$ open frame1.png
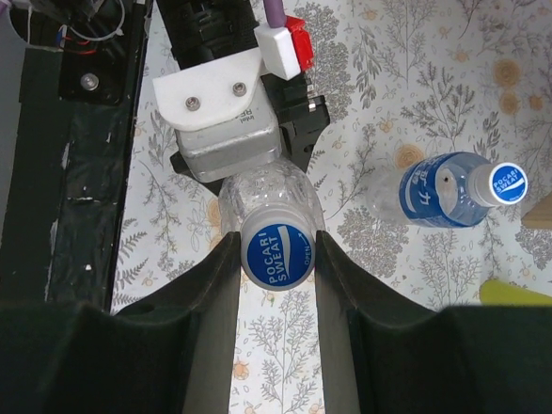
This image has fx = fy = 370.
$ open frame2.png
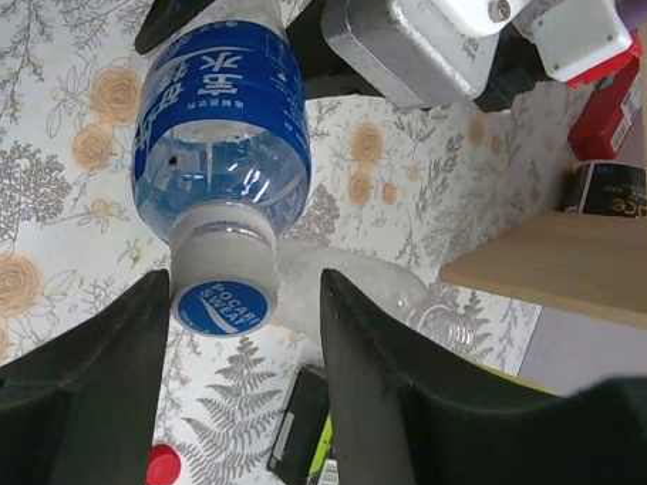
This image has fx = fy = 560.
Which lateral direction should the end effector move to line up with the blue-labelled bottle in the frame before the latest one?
right
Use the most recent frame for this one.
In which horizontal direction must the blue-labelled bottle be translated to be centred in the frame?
right
